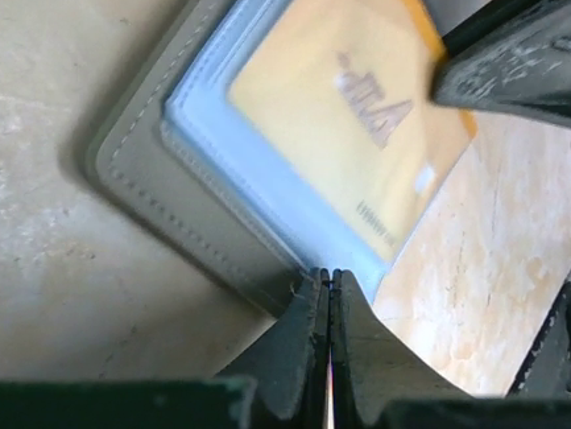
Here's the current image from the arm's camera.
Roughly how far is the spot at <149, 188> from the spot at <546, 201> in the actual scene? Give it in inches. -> 11.4 in.
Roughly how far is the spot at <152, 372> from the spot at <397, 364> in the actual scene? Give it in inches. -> 2.2 in.
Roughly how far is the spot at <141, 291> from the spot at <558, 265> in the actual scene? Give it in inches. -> 12.8 in.
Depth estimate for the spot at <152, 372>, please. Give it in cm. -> 11.9 cm.
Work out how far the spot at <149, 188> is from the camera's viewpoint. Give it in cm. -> 11.2 cm.
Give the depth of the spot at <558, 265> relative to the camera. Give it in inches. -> 14.3 in.
